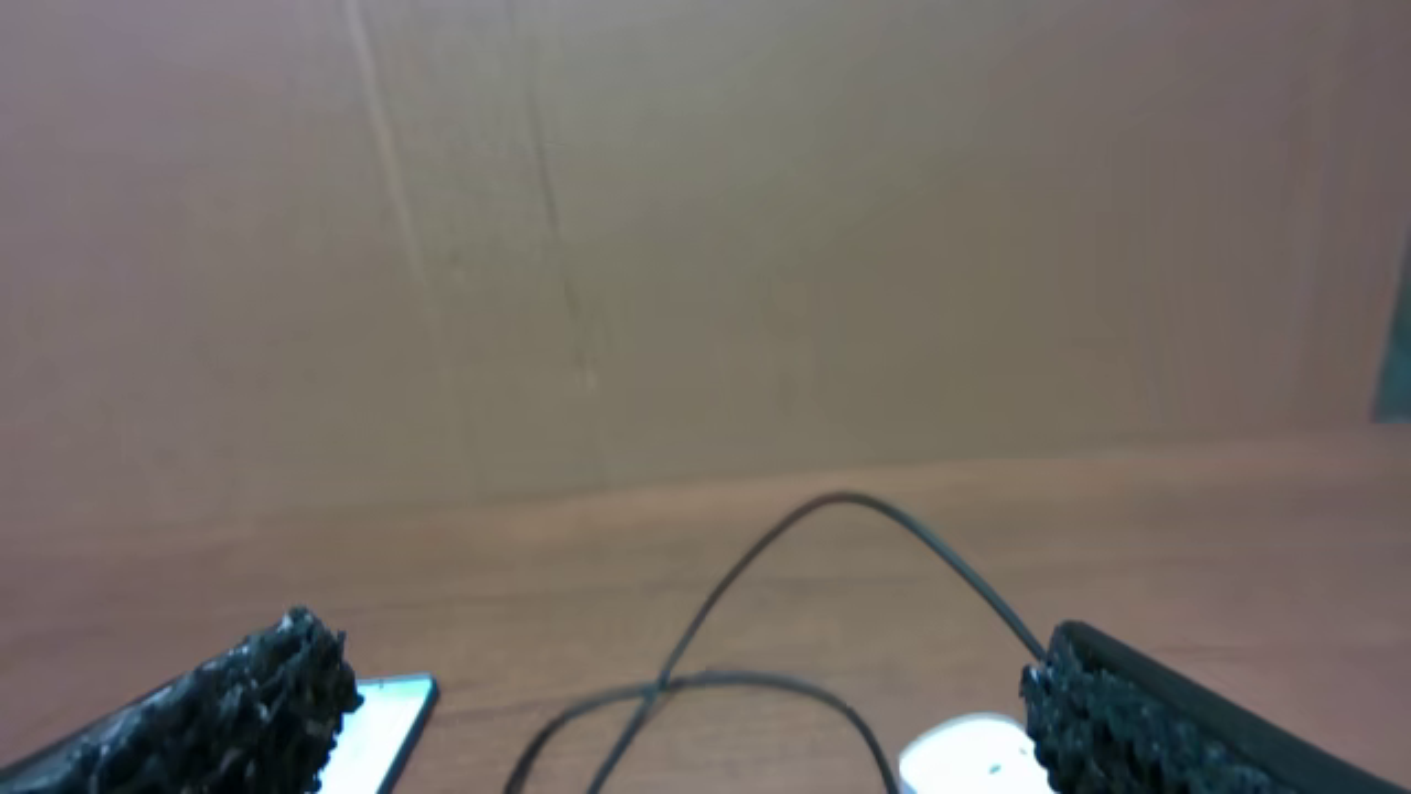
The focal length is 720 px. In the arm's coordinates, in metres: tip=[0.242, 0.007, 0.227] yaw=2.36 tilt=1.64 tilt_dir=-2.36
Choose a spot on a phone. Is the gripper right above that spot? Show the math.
Phone: pixel (380, 735)
Spot straight below the gripper: below the image
Gap right in the image: about -0.224 m
Gap up in the image: about 0.238 m
Image right, in the arm's axes = (cos(yaw), sin(yaw)) = (cos(2.36), sin(2.36)) = (-0.710, 0.704)
Image up, in the arm's axes = (-sin(yaw), cos(yaw)) = (-0.704, -0.710)
Move = gap right * image right + gap up * image up = -0.224 * (-0.710, 0.704) + 0.238 * (-0.704, -0.710) = (-0.009, -0.327) m
New position = tip + move = (0.242, 0.007) + (-0.009, -0.327) = (0.233, -0.320) m
Distance to move = sqrt((-0.009)^2 + (-0.327)^2) = 0.327 m
Lined up (within 0.02 m)? 0.327 >= 0.02, so no
